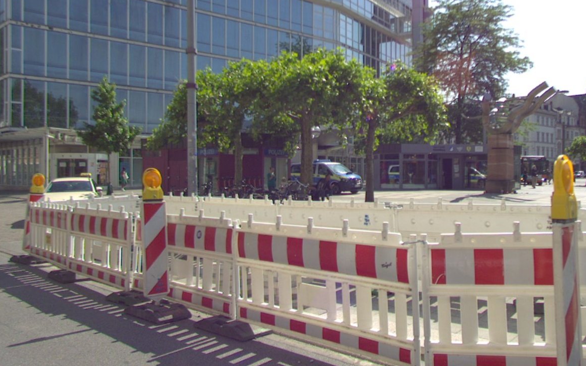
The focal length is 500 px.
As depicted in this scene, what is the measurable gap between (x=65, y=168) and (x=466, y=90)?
130ft

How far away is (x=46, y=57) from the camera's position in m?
43.2

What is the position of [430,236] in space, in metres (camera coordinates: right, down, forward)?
(1.75, 0.66, 6.23)

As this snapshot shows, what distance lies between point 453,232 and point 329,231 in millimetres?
1951

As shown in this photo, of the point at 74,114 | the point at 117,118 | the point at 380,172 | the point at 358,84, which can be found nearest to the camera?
the point at 358,84

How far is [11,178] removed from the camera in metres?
44.6

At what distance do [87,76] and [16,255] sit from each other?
3749 centimetres

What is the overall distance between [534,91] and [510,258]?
63.1ft

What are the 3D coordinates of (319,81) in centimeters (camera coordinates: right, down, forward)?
(84, -305, 1535)

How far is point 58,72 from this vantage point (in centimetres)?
4417

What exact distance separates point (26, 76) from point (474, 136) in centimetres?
4028

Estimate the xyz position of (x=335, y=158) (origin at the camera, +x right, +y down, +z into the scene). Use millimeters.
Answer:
(5180, -2816, 59290)

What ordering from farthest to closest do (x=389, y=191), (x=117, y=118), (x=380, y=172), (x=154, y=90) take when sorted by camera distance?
(x=380, y=172) > (x=154, y=90) > (x=389, y=191) > (x=117, y=118)

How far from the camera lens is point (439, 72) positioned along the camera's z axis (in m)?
53.0

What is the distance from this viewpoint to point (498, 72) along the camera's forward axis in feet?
166

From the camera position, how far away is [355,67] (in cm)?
1676

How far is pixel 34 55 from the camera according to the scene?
142 ft

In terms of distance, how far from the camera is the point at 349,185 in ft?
93.7

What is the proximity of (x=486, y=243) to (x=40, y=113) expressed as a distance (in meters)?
44.6

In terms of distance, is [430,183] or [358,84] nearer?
[358,84]

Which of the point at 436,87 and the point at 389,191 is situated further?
the point at 389,191

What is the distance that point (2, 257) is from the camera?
10994 mm

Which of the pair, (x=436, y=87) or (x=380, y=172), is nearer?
(x=436, y=87)
